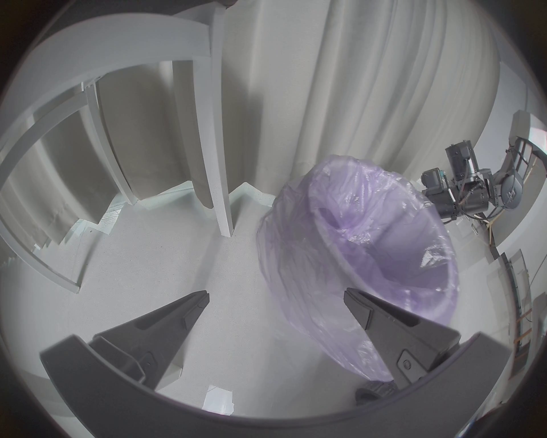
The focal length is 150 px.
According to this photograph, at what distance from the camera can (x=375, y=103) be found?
0.917 feet

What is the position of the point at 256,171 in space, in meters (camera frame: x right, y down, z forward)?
(-0.048, -0.139, 0.411)

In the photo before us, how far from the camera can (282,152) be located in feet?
1.122

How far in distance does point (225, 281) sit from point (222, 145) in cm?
26.6

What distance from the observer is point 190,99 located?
180 mm

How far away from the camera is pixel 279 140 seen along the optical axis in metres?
0.324

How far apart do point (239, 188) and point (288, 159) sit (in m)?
0.203

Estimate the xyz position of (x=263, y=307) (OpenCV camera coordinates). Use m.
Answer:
(-0.020, 0.179, 0.277)

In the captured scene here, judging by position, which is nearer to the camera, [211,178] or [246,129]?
[211,178]

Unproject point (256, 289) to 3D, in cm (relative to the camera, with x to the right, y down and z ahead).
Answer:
(-3.6, 14.8, 29.8)

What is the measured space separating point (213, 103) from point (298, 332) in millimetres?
404

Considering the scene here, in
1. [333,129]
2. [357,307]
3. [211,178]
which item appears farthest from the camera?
[333,129]

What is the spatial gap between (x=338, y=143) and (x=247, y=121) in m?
0.242

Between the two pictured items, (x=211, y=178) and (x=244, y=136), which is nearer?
(x=211, y=178)

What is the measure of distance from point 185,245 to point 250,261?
0.172 meters

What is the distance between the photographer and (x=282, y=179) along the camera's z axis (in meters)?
0.401

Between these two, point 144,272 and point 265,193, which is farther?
point 265,193

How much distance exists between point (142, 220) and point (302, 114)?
52.0 centimetres

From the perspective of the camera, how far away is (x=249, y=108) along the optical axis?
29.4 centimetres

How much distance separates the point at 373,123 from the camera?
32.7cm

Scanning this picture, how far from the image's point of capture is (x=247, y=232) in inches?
15.11

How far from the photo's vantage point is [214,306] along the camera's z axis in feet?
0.866

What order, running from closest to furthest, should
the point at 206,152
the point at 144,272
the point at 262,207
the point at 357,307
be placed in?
1. the point at 357,307
2. the point at 206,152
3. the point at 144,272
4. the point at 262,207
